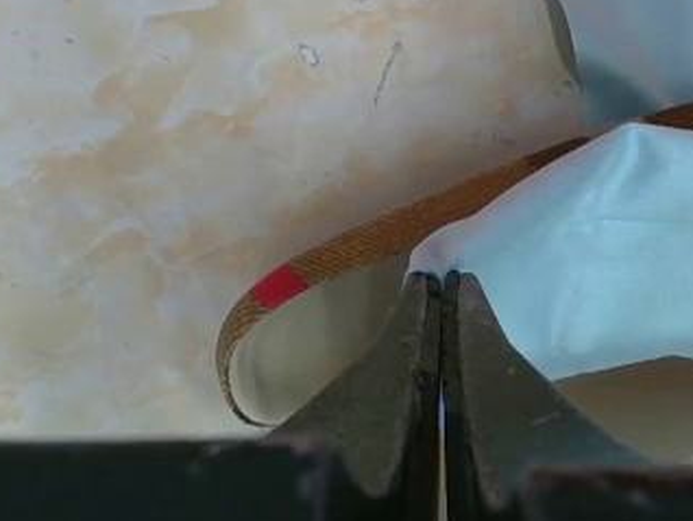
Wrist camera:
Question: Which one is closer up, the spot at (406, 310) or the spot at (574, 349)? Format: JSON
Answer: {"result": "spot at (406, 310)"}

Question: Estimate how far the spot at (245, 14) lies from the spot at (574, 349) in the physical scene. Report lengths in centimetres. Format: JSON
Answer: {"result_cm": 12.0}

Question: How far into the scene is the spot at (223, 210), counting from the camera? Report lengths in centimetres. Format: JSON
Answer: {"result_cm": 22.1}

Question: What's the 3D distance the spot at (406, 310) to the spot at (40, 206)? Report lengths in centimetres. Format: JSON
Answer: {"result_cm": 12.0}

